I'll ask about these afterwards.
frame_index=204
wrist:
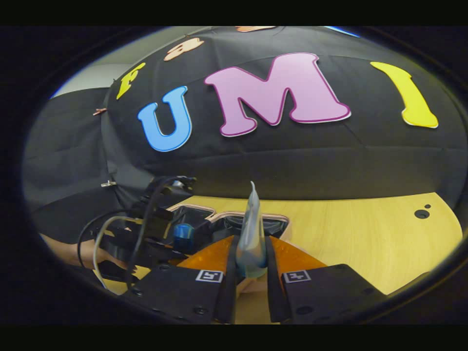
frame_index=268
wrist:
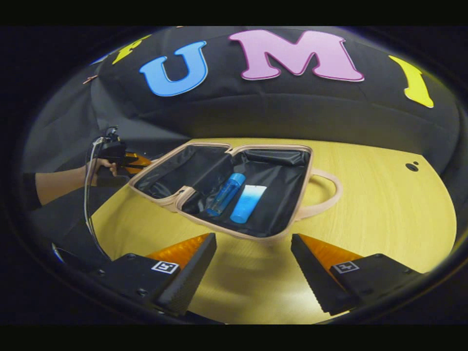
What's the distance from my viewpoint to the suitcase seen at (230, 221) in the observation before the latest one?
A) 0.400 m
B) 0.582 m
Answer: A
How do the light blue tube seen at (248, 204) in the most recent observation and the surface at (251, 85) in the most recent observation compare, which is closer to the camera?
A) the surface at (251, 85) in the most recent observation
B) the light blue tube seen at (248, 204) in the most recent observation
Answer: B
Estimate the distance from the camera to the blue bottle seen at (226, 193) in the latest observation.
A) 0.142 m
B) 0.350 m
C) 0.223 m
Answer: B
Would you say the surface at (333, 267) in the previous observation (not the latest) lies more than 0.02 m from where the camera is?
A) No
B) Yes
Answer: B
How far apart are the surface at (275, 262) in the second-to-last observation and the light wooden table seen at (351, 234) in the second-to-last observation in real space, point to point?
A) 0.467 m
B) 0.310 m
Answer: B
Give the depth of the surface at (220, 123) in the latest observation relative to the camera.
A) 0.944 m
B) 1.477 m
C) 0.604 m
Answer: C
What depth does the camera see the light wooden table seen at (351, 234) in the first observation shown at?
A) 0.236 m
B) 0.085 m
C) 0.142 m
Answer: A
